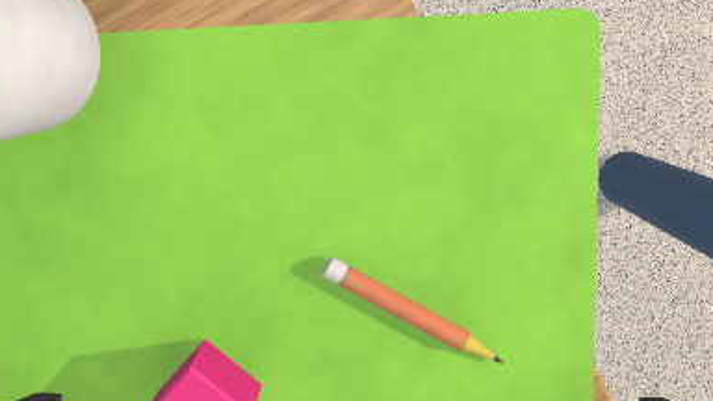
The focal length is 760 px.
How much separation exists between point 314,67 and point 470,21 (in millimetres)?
71

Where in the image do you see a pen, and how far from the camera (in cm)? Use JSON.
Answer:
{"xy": [405, 309], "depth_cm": 34.5}

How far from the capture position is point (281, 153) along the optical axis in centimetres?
34.3

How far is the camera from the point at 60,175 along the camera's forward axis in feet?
1.133

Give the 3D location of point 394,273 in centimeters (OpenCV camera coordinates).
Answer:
(1.8, 3.4, 35.3)

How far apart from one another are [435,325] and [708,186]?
0.690m

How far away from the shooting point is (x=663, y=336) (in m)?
1.299

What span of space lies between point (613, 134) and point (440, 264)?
97.3cm

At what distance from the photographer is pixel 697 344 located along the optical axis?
130.1 centimetres

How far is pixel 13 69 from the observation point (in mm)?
254

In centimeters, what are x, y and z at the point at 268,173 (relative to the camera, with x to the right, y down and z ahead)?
(-4.0, -1.2, 34.5)

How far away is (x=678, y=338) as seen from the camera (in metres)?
1.300

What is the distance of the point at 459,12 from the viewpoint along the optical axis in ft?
3.951

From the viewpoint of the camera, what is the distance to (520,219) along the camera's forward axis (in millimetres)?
348
